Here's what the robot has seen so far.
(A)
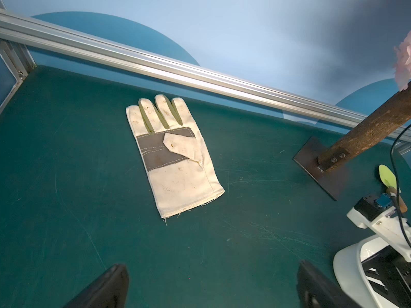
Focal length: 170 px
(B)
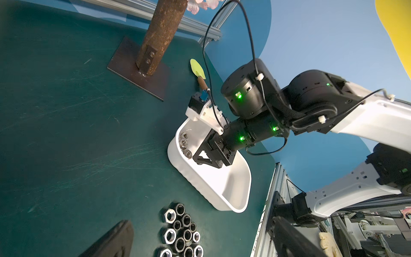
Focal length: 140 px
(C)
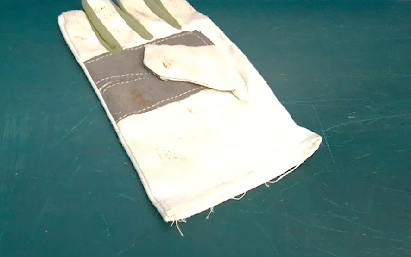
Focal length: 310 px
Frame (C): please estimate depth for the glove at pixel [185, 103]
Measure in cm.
23.8
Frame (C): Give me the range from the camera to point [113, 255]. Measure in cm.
15.9
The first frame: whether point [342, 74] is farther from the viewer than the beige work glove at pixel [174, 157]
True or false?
true
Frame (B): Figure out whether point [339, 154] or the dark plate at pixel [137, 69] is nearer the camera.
dark plate at pixel [137, 69]
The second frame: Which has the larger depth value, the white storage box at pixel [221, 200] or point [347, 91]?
white storage box at pixel [221, 200]
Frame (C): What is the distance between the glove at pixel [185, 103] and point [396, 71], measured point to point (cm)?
20.0
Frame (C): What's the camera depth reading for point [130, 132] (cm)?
21.3
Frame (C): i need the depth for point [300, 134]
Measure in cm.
22.6
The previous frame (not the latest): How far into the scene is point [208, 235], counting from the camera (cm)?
32.1
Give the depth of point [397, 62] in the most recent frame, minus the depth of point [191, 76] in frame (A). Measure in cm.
-6.6
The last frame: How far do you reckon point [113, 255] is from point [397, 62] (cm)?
29.7
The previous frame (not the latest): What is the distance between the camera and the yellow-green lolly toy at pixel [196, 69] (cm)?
52.3
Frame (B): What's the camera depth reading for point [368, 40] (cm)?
45.1
